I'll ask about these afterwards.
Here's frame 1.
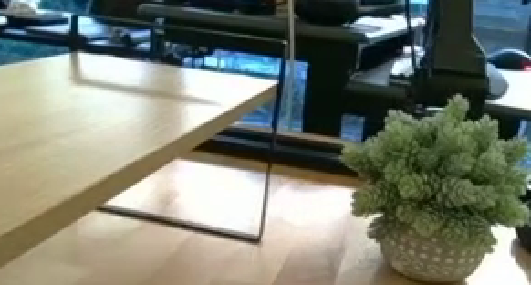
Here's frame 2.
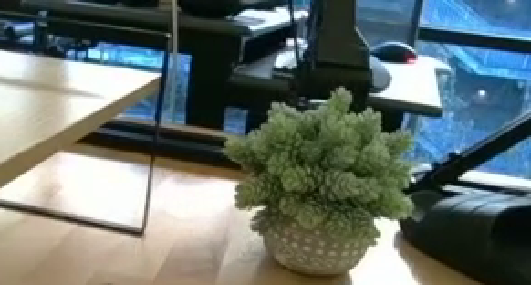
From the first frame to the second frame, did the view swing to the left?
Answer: no
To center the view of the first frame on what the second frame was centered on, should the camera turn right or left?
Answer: right
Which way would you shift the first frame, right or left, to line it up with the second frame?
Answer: left
